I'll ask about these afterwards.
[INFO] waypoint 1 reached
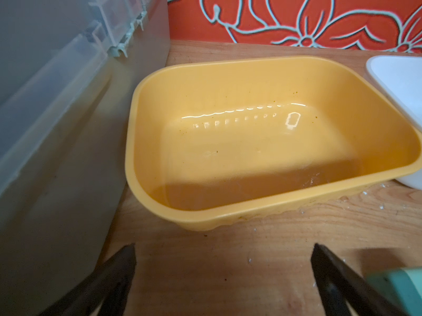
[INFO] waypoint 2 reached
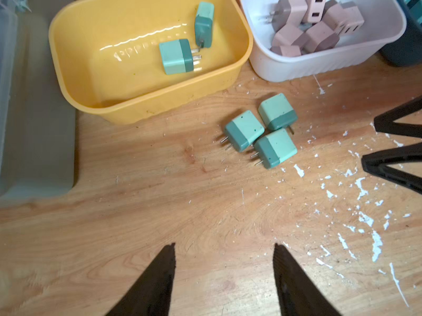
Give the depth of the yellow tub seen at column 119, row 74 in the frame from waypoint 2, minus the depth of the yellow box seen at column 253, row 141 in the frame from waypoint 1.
0.060 m

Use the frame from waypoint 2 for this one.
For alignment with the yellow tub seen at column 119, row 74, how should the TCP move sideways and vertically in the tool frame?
0.163 m left, 0.066 m up

